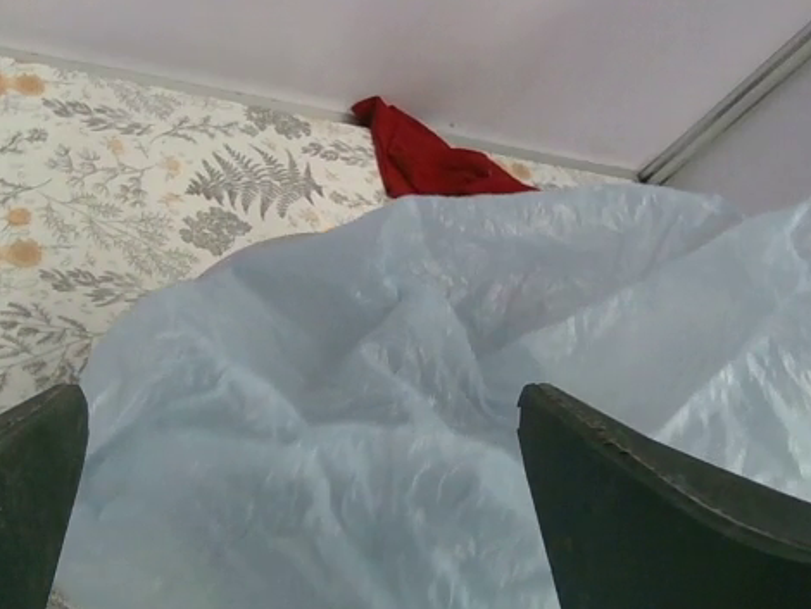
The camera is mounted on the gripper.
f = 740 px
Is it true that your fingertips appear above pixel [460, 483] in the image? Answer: Yes.
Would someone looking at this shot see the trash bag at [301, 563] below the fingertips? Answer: Yes.
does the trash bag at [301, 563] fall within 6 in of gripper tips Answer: Yes.
